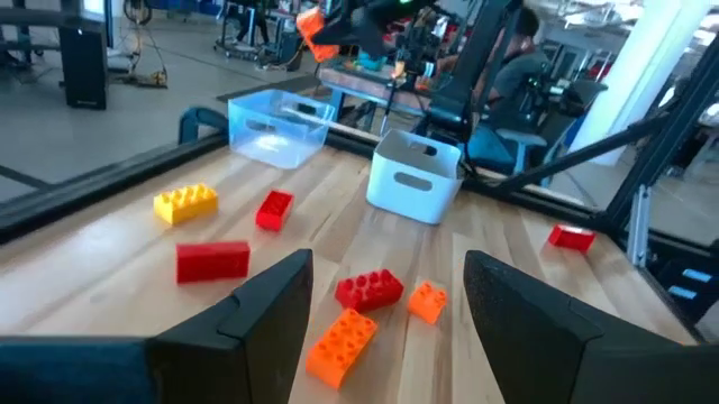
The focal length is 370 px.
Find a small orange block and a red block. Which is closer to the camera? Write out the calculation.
Small orange block: at (428, 299), depth ≈ 36.5 cm
Red block: at (210, 262), depth ≈ 32.9 cm
Depths: 32.9 < 36.5
Answer: red block
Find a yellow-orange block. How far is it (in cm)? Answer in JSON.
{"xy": [188, 202], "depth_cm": 41.2}
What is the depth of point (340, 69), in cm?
180.1
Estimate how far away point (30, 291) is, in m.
0.283
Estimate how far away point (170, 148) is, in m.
0.532
